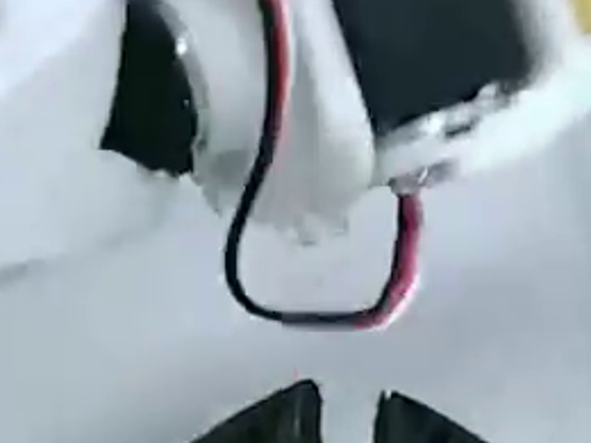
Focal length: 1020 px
Relative to the camera, pixel [303, 269] sits at a depth of forty-five centimetres.
In this image, the depth of pixel [139, 346] is roughly forty-three centimetres.
In this image, the depth of pixel [135, 307] is roughly forty-six centimetres.
